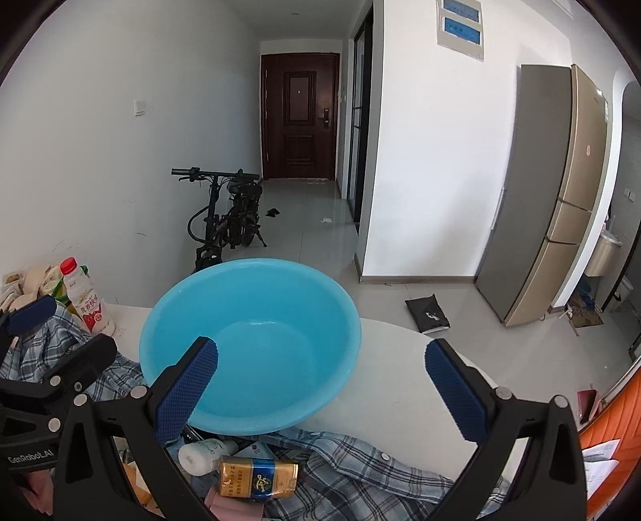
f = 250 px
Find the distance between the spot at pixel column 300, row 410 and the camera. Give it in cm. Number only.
20.8
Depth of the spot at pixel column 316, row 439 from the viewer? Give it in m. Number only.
0.236
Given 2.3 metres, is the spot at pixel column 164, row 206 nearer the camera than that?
Yes.
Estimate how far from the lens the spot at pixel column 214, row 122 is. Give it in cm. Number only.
176.9
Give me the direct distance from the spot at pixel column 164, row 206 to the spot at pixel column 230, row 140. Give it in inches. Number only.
53.6
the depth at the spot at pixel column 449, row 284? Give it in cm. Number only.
171.5
